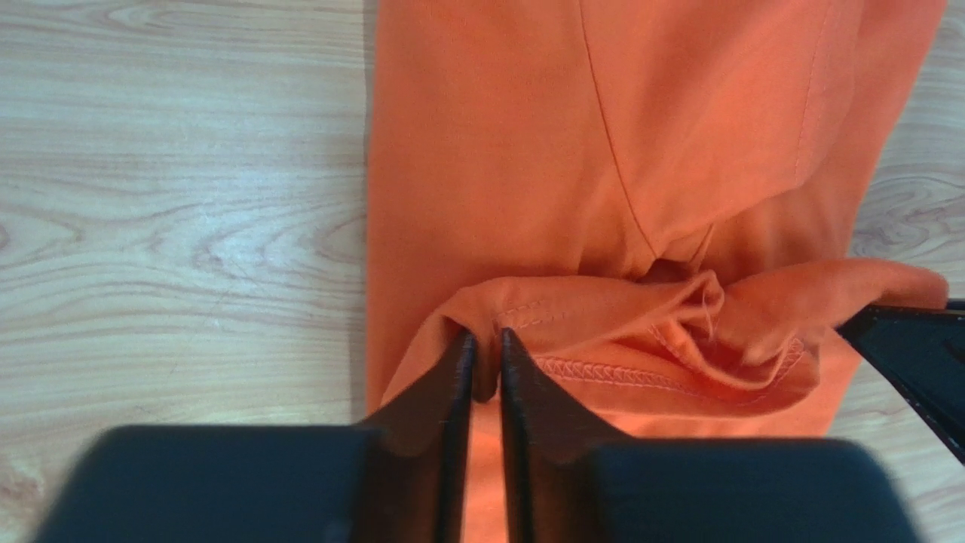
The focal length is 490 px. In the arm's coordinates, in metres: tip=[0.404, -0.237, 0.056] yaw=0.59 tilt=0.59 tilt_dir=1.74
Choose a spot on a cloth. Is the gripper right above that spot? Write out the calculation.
Cloth: pixel (624, 149)
Spot straight below the gripper: (458, 289)
Gap right in the image ≈ 0.055 m
Gap up in the image ≈ 0.053 m
Image right, in the arm's axes = (cos(yaw), sin(yaw)) = (cos(0.59), sin(0.59)) = (0.831, 0.556)
Image up, in the arm's axes = (-sin(yaw), cos(yaw)) = (-0.556, 0.831)
Move = gap right × image right + gap up × image up = 0.055 × (0.831, 0.556) + 0.053 × (-0.556, 0.831) = (0.016, 0.075) m
Goal = tip + move = (0.404, -0.237) + (0.016, 0.075) = (0.420, -0.162) m
Distance to move = √(0.016² + 0.075²) = 0.077 m
Lined up (within 0.02 m)? 0.077 ≥ 0.02, so no
